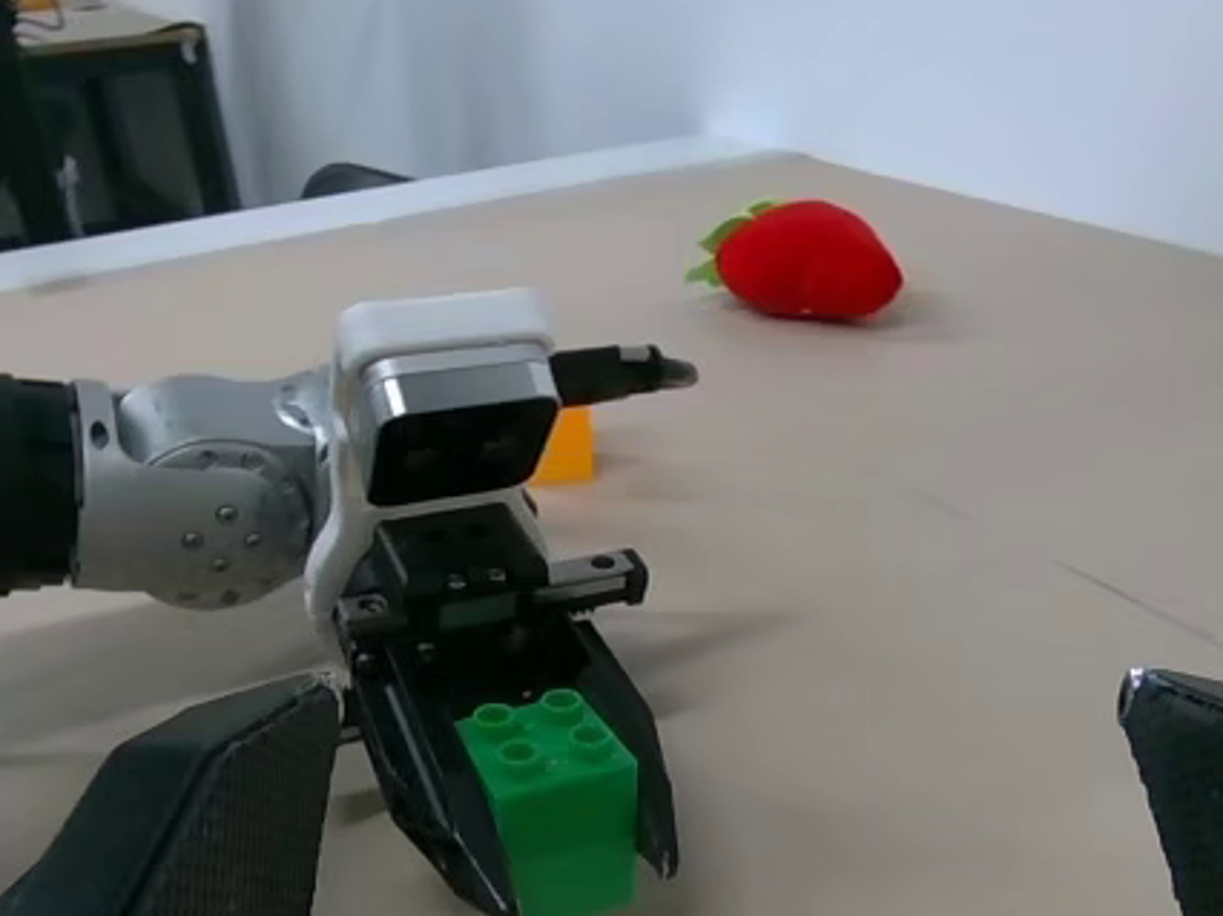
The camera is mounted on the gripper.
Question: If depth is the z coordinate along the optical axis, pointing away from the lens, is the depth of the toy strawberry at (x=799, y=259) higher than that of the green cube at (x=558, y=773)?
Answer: Yes

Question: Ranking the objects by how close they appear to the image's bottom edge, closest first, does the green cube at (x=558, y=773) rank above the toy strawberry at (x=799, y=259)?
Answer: Yes

